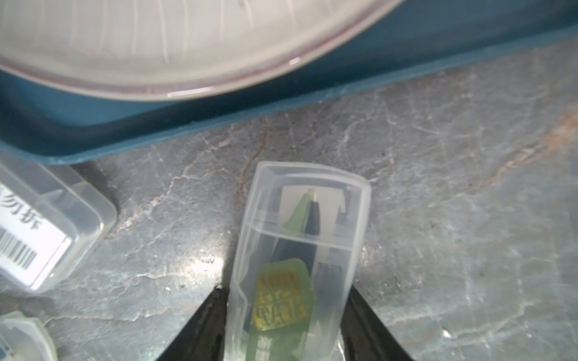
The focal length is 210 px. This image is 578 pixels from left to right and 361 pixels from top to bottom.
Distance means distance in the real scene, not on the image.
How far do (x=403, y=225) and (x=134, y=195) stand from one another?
0.379 ft

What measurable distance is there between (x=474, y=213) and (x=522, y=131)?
0.03 meters

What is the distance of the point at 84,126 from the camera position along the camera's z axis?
0.08 metres

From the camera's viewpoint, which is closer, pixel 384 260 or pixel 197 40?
pixel 197 40

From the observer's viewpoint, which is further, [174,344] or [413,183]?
[413,183]

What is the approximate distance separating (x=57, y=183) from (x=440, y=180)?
149 mm

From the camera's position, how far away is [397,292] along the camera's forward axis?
0.10m

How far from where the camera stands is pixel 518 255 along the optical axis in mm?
92

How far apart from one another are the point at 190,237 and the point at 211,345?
39 millimetres

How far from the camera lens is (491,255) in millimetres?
92

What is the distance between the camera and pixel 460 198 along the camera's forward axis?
3.39 inches

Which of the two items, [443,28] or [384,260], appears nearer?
[443,28]

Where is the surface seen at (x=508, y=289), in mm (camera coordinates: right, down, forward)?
(98, 45, 96)

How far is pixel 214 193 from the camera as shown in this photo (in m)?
0.09

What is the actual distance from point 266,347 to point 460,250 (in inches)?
3.45

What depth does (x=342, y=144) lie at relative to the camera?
81 millimetres

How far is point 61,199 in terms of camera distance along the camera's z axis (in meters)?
0.07

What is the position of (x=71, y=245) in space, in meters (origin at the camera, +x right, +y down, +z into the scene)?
(-0.082, 0.023, 0.075)

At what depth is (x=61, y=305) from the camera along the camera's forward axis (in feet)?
0.33

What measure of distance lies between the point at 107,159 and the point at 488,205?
0.516ft

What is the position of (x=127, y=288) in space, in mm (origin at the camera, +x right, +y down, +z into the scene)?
(-79, 49, 99)
